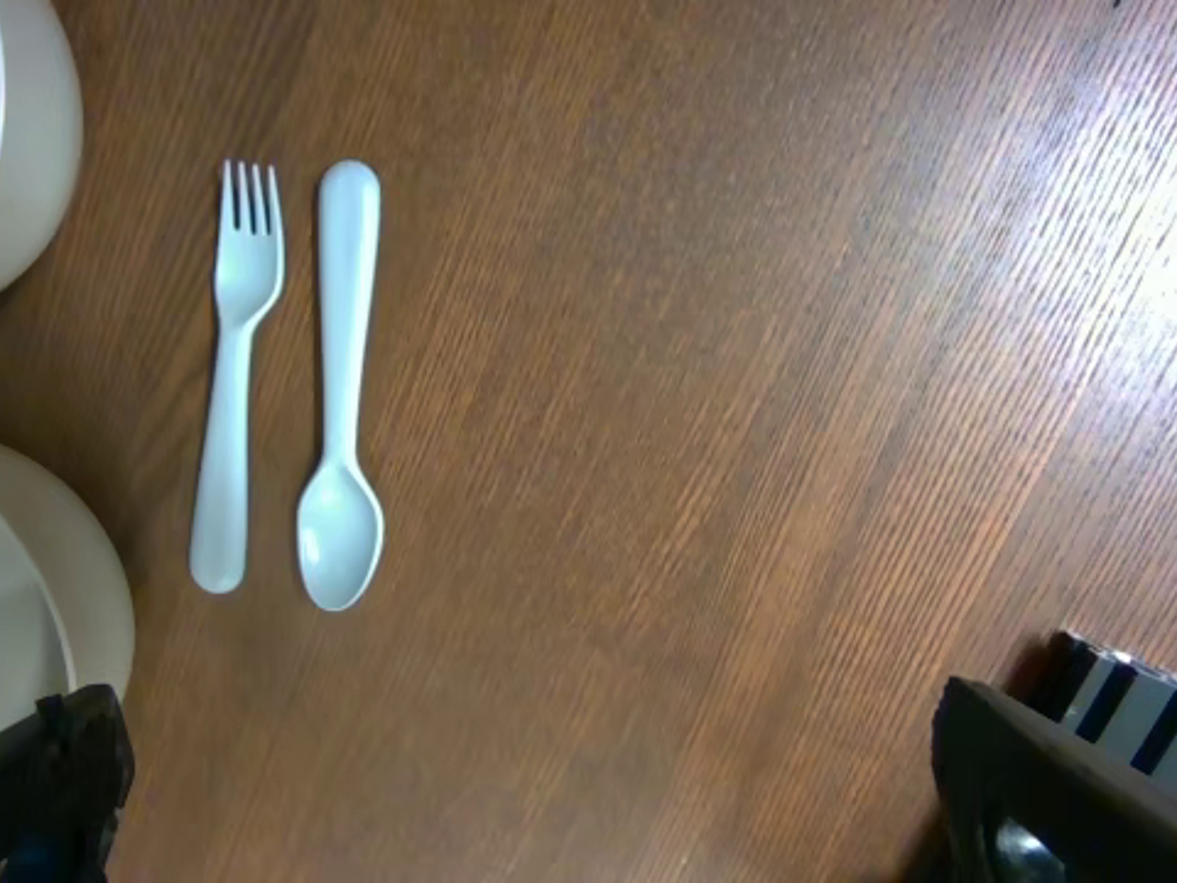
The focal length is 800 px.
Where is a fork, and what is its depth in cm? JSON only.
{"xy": [248, 278], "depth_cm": 28.9}
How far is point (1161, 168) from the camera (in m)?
0.249
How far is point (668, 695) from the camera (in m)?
0.298
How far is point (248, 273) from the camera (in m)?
0.289
